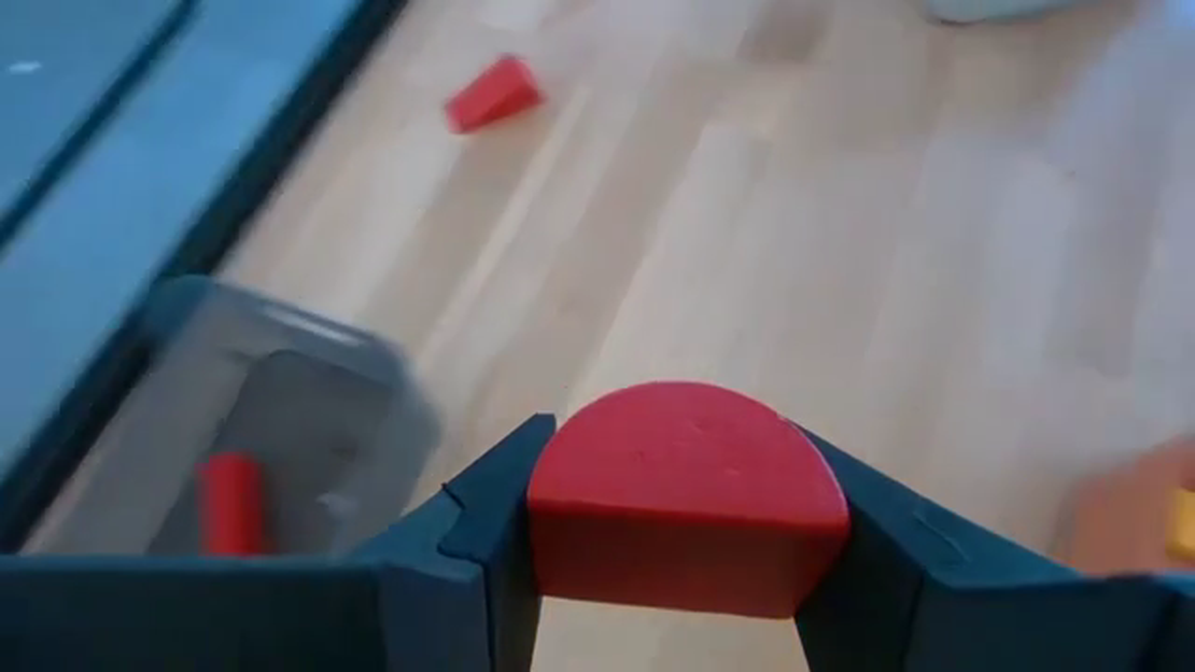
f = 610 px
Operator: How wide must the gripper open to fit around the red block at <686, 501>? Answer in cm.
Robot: 3.9 centimetres
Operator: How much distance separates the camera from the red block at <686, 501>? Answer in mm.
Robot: 74 millimetres, roughly.
